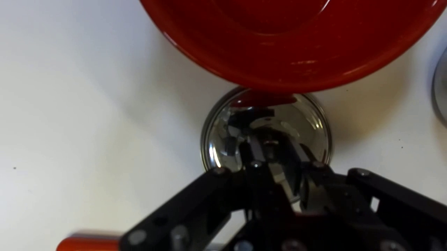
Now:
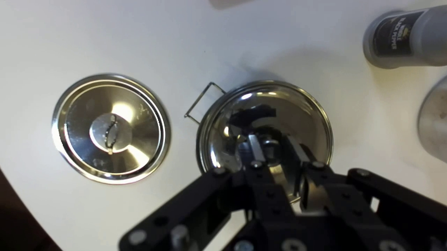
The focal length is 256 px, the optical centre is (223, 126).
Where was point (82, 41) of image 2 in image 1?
out of view
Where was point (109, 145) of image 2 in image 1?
out of view
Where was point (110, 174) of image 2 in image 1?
out of view
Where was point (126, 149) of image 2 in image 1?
out of view
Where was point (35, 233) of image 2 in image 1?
out of view
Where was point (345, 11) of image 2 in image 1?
out of view
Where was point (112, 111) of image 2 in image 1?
out of view
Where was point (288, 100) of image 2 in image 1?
moved
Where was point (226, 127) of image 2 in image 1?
moved
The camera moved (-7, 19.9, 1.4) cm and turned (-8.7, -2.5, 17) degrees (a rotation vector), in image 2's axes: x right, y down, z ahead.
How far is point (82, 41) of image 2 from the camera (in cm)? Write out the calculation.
In image 1: out of view, so can't triangulate
Depth by eye: about 20.8 cm
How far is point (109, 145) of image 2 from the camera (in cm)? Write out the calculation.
In image 1: out of view, so can't triangulate
Depth by eye: about 23.2 cm
